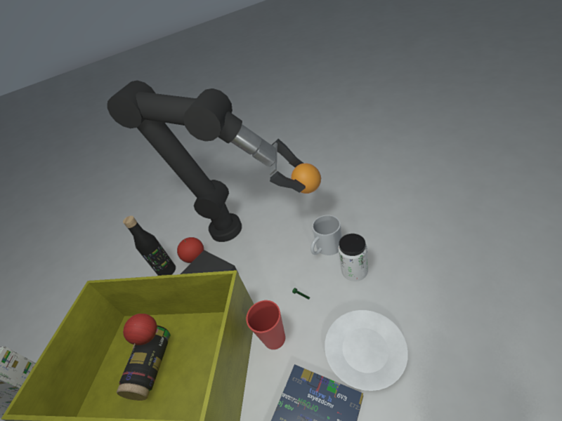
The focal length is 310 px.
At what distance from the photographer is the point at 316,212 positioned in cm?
103.9

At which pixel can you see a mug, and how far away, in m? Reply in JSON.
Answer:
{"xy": [326, 241], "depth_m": 0.857}

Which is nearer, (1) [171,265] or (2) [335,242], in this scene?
(2) [335,242]

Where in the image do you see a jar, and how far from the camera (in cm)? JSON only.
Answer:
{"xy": [353, 257], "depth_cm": 74.7}

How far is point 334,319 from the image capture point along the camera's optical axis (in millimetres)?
751

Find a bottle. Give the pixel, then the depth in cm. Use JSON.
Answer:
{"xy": [150, 248], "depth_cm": 88.4}

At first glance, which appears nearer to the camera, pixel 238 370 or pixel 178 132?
pixel 238 370

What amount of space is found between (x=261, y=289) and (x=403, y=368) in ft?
1.291

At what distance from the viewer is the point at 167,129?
2.696 ft

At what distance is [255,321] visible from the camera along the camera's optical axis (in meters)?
0.713

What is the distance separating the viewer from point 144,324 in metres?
0.694

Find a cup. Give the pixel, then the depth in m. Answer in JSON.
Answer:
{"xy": [264, 321], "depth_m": 0.740}

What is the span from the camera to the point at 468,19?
2103 millimetres

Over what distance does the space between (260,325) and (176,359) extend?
22.8 cm

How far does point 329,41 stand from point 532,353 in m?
2.417

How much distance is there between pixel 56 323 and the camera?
92.6cm

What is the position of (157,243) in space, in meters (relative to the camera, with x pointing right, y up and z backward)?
(-0.360, -0.097, -0.906)

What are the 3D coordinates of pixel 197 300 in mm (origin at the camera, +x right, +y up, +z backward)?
(-214, -232, -798)

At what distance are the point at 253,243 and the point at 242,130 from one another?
0.397 m

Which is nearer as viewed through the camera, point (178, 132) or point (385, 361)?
point (385, 361)

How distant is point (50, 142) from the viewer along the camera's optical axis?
2076 mm
